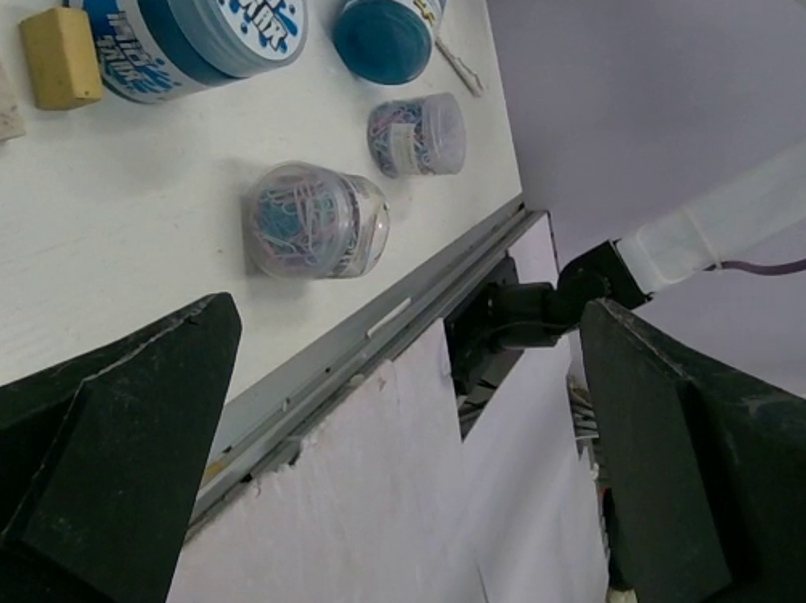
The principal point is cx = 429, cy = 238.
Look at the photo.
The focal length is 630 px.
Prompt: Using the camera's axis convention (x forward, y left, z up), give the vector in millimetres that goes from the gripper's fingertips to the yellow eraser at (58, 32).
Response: (68, 124, 89)

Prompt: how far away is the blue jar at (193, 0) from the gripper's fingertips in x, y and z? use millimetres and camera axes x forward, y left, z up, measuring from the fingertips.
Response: (69, 77, 100)

